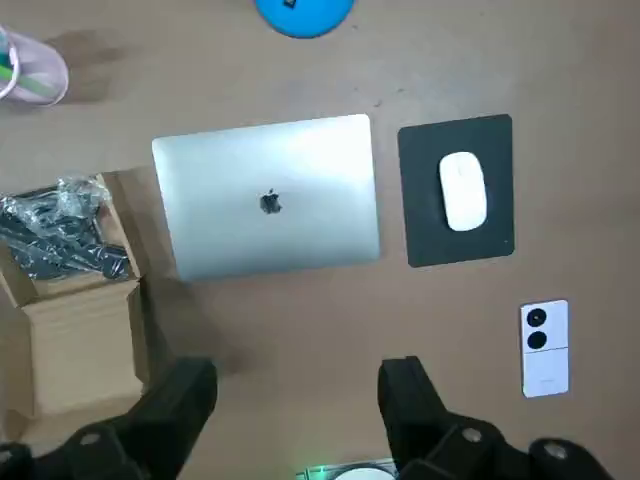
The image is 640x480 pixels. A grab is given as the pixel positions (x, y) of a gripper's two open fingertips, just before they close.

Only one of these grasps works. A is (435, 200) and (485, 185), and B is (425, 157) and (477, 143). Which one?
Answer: A

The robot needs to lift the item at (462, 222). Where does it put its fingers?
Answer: [[434, 197], [486, 186]]

